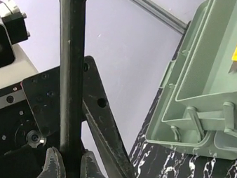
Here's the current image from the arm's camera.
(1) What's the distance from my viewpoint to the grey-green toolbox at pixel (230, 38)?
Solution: Its depth is about 48.6 cm.
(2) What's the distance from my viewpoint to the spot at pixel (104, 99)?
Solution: Its depth is about 20.6 cm.
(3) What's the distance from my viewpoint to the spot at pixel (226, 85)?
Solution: Its depth is about 43.3 cm.
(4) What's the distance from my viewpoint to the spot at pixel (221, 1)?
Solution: Its depth is about 51.5 cm.
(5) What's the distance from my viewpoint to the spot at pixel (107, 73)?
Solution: Its depth is about 100.5 cm.
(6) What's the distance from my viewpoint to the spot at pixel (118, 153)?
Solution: Its depth is about 17.5 cm.
